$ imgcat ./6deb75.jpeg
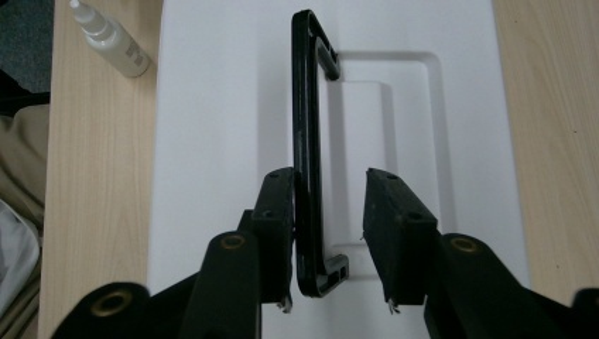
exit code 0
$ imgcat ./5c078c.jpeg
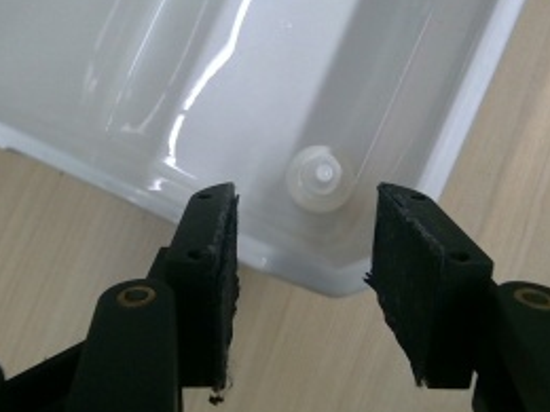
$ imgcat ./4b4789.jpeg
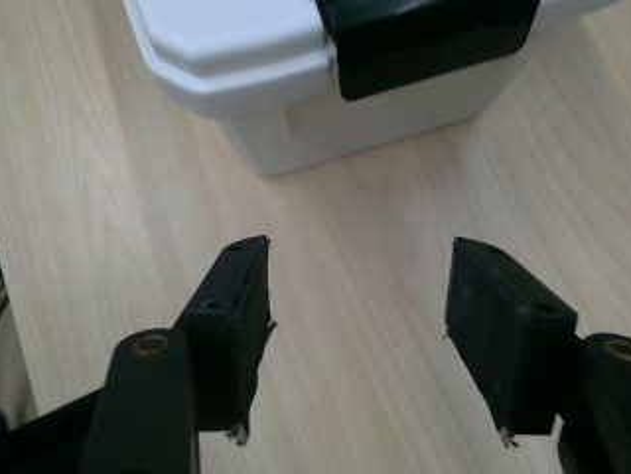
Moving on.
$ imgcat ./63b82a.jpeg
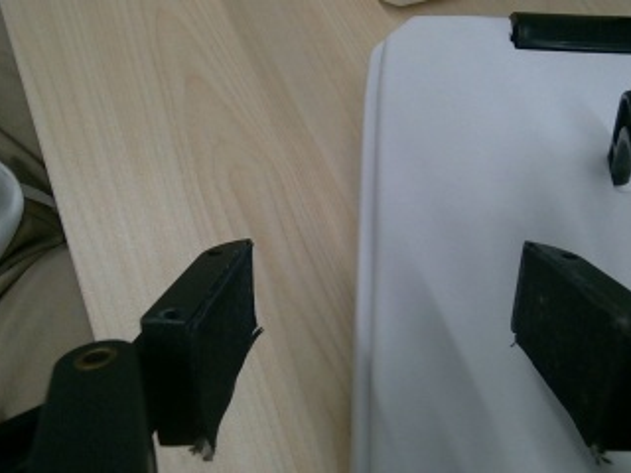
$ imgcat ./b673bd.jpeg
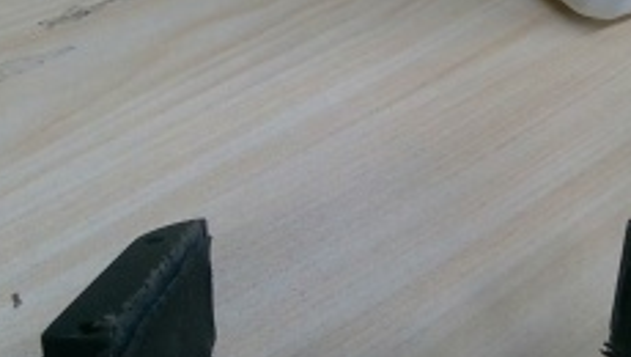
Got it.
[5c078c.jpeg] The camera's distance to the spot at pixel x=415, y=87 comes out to ten inches.
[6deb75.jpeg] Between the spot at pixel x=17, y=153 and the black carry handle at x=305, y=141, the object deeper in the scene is the spot at pixel x=17, y=153.
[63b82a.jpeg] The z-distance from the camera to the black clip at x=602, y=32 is six inches.
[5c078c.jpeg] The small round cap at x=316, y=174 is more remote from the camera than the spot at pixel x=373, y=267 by six inches.
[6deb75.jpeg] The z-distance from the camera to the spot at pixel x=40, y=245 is fourteen inches.
